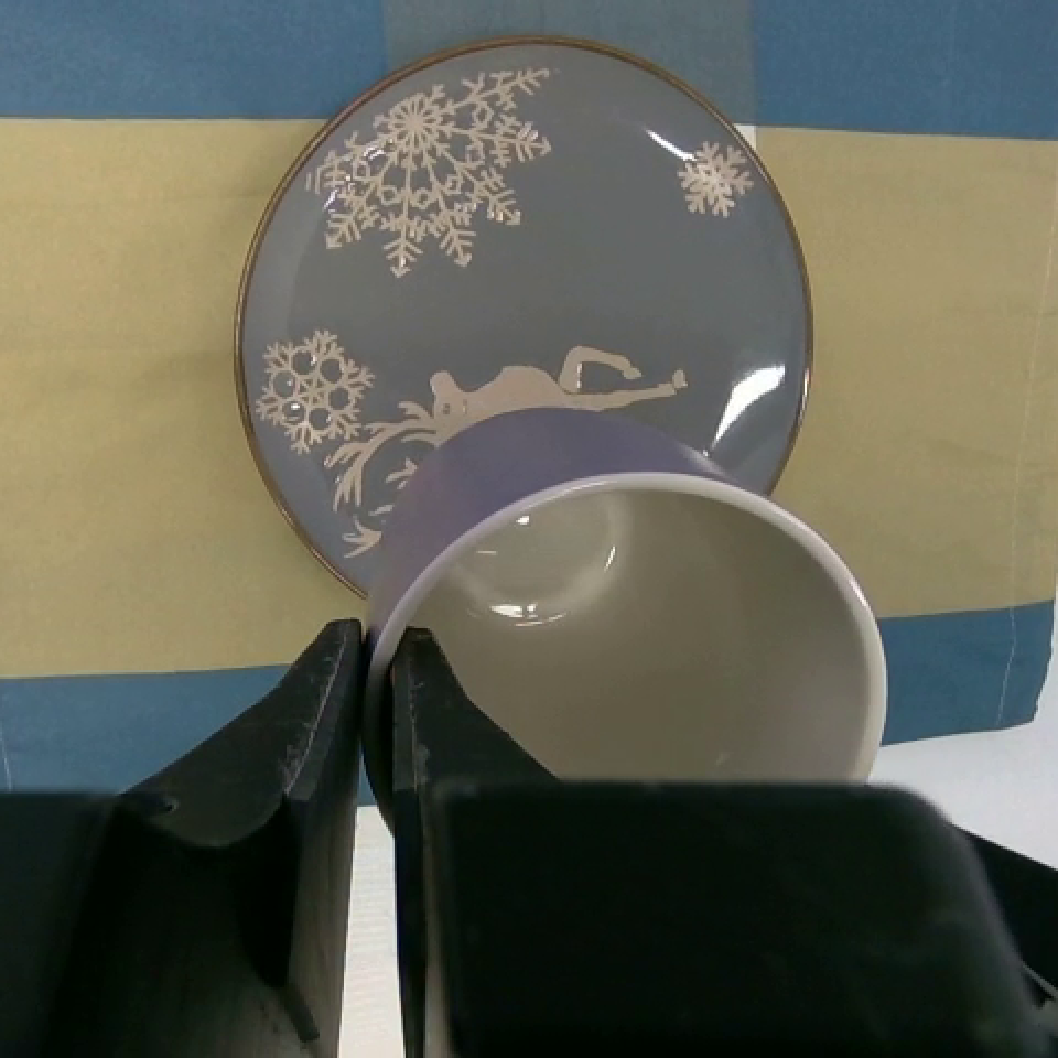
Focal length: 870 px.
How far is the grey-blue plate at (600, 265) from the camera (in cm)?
31.5
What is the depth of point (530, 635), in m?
0.212
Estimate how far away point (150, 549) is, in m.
0.315
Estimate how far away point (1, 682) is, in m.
0.316
